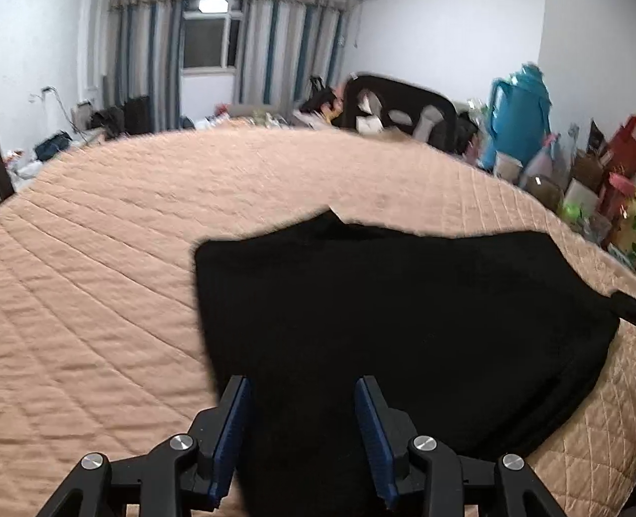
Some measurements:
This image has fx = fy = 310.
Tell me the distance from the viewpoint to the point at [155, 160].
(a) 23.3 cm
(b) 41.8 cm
(b) 41.8 cm
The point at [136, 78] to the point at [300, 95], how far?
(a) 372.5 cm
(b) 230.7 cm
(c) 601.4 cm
(b) 230.7 cm
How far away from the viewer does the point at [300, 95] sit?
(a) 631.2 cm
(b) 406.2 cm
(b) 406.2 cm
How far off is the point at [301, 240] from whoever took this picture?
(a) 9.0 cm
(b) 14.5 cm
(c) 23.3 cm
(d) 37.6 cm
(c) 23.3 cm
